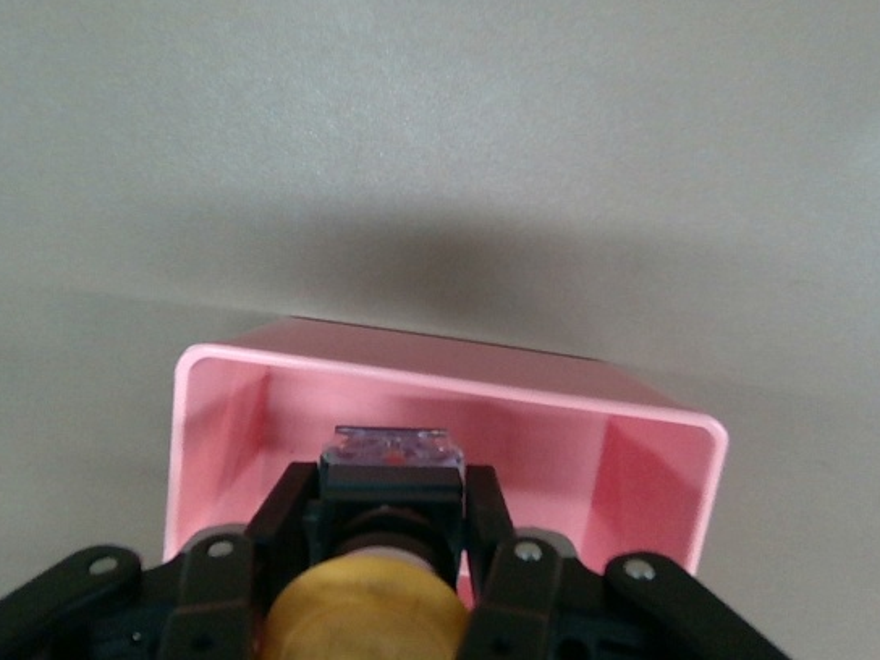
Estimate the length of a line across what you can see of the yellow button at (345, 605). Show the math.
Physical size ≈ 3.3 cm
Edges: (272, 605), (463, 605)
Size in pixels = 463 − 272 = 191 px
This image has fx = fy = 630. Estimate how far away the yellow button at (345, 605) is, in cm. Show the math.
Depth = focal length × physical size ÷ size in pixels = 630 × 3.3 ÷ 191 = 10.9 cm
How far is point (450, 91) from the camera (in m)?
0.22
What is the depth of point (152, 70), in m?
0.21
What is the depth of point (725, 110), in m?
0.22
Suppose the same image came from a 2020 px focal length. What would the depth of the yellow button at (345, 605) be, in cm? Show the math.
Depth = focal length × physical size ÷ size in pixels = 2020 × 3.3 ÷ 191 = 34.9 cm
